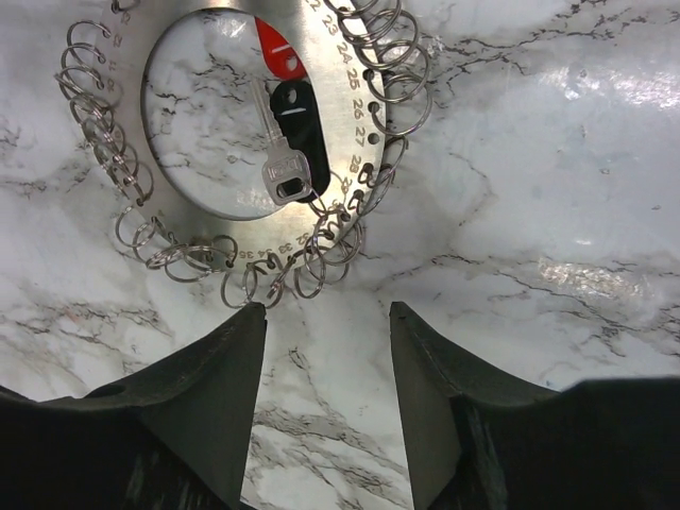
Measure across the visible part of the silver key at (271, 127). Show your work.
True size ≈ 5.1 cm
Edges: (256, 81), (295, 200)
Apparent size = sqrt((295 - 256)^2 + (200 - 81)^2) = 125 px
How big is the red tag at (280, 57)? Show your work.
True size ≈ 2.5 cm
Edges: (256, 23), (294, 77)
Apparent size = sqrt((294 - 256)^2 + (77 - 23)^2) = 66 px
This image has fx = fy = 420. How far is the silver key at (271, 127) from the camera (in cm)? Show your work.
Depth = focal length * true size / apparent size = 420 * 5.1 / 125 = 17.1 cm
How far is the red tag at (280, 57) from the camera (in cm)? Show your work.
Depth = focal length * true size / apparent size = 420 * 2.5 / 66 = 15.9 cm
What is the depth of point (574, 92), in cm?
13.8
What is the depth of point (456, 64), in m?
0.15
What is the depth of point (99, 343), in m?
0.26
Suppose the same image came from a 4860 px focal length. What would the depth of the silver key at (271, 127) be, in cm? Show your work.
Depth = focal length * true size / apparent size = 4860 * 5.1 / 125 = 198.3 cm
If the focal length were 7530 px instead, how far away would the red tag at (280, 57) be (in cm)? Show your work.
Depth = focal length * true size / apparent size = 7530 * 2.5 / 66 = 285.2 cm
